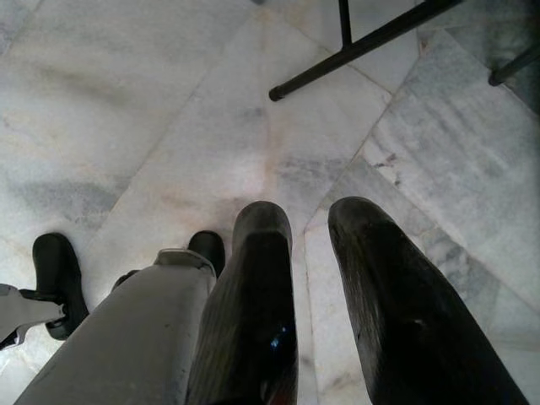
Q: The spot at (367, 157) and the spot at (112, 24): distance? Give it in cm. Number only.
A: 54.3
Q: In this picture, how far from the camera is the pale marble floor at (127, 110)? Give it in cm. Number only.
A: 63.7
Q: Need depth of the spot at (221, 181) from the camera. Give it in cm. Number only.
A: 65.5
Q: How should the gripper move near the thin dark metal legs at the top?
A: Slowly, without bumping them
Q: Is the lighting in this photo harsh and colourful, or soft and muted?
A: Soft and muted
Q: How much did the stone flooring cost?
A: I can't tell the cost of the flooring from a photo.
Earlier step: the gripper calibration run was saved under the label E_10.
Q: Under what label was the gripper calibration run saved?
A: The calibration run was saved under the label E_10.
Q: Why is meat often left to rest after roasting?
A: Resting lets the juices settle back through the meat, so fewer run out when it is cut.
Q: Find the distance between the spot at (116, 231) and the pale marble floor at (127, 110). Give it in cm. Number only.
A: 22.7
